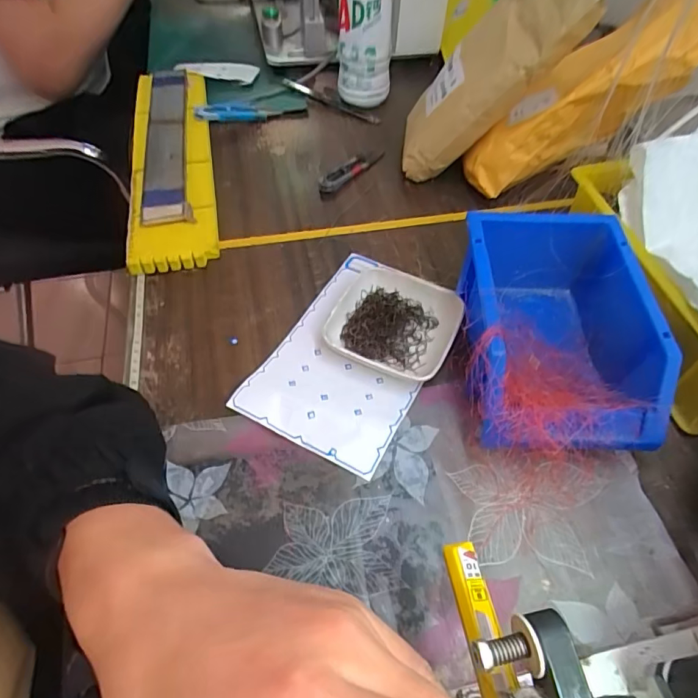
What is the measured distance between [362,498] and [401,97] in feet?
1.794

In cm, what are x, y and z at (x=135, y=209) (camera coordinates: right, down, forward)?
(-21.0, -13.6, 47.5)

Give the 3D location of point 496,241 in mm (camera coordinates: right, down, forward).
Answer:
(121, -88, 389)

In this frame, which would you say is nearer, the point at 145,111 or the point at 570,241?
the point at 570,241

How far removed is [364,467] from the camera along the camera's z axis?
0.326 m

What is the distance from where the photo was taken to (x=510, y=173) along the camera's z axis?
0.479 meters

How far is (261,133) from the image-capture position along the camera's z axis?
59.3 cm

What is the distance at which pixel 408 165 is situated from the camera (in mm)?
515

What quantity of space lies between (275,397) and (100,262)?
61.6 centimetres

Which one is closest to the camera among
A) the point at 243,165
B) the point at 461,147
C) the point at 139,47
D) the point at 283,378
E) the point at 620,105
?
the point at 283,378

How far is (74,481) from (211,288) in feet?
0.761

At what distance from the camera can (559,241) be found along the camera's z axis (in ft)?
1.267

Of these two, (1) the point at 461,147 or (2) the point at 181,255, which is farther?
(1) the point at 461,147

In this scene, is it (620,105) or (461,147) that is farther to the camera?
(461,147)

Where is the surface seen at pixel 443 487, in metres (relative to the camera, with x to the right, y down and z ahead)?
(0.065, 0.096, 0.322)

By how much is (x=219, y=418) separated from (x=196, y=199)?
26.0cm

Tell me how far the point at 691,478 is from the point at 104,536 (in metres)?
0.370

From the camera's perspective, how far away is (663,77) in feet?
1.342

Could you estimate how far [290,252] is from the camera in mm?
465

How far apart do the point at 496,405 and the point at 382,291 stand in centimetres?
16.6

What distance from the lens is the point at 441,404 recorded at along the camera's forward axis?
36.0 centimetres

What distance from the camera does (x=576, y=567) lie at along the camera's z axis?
0.292 meters

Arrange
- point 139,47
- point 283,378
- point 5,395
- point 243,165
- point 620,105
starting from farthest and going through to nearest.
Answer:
point 139,47 > point 243,165 > point 620,105 > point 283,378 > point 5,395
